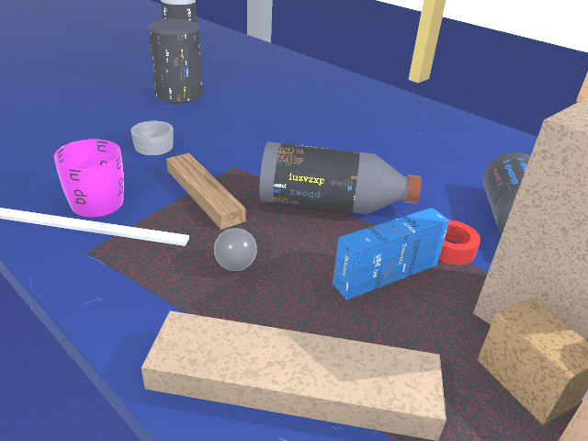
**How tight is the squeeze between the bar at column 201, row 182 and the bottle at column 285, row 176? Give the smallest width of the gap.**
0.023 m.

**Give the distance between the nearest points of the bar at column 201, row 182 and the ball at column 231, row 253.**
0.041 m.

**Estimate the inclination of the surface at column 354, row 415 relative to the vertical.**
0°.

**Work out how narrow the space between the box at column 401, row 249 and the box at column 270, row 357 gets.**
0.068 m.

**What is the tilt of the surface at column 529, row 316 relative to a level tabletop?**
0°.

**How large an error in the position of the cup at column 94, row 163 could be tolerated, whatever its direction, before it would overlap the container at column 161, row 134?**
0.085 m.

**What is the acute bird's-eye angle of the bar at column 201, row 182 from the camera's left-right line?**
56°.

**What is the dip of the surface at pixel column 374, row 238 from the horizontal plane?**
0°.

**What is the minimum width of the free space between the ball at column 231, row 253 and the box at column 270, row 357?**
0.072 m.

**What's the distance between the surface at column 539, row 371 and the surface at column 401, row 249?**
0.149 m.

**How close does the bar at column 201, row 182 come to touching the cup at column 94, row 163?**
0.063 m.

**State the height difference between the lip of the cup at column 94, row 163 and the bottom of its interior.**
0.058 m.

